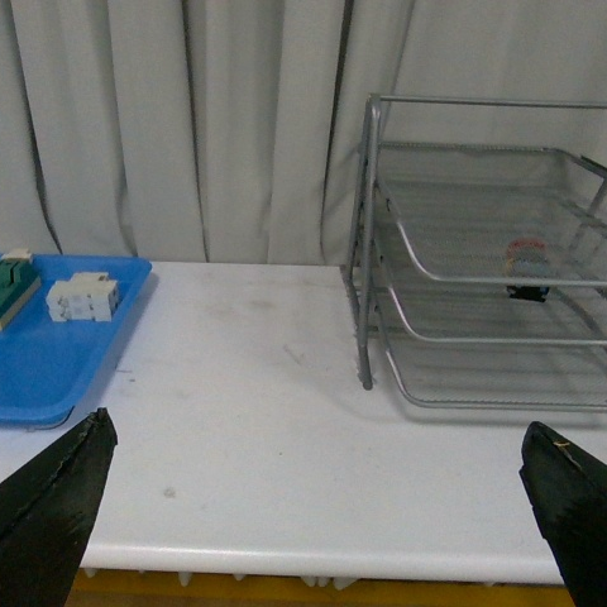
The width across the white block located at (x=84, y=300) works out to 3.3 in.
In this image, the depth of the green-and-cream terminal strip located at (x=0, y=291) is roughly 24.6 in.
